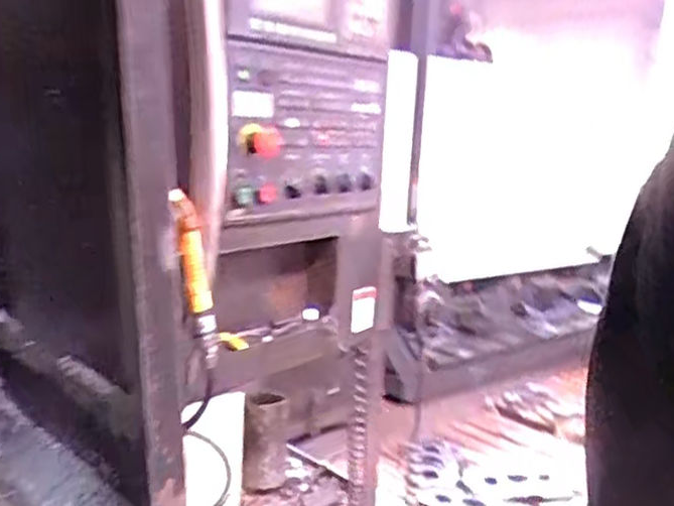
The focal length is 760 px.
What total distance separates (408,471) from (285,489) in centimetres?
114.3

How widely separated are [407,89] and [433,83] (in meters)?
0.086

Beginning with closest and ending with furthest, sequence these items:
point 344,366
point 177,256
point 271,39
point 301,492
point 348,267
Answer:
point 177,256, point 271,39, point 348,267, point 344,366, point 301,492

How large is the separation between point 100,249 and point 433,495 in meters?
1.762

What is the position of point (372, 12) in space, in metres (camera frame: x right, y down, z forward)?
(0.059, -0.406, 1.294)

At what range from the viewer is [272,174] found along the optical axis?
43.95 inches

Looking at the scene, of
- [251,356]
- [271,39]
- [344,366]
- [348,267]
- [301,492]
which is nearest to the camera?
[271,39]

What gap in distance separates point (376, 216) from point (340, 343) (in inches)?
9.05

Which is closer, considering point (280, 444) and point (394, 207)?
point (394, 207)

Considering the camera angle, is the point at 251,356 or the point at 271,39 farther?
the point at 251,356

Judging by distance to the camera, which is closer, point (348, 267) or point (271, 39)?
point (271, 39)

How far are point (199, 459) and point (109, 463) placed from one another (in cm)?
13.3

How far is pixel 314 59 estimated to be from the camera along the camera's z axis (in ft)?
3.696

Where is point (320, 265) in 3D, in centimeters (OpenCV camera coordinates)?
(-2.7, 2.1, 129.0)

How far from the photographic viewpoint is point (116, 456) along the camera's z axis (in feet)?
3.595

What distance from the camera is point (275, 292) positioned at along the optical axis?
1.239 meters

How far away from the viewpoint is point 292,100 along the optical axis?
1106mm

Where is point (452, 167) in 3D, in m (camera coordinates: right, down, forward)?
(0.235, -0.173, 1.564)

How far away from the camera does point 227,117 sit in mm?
989

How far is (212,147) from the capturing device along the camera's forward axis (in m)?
0.988

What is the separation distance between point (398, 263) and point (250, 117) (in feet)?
1.608

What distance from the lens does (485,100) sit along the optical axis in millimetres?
1522

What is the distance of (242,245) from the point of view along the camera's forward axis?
3.695ft
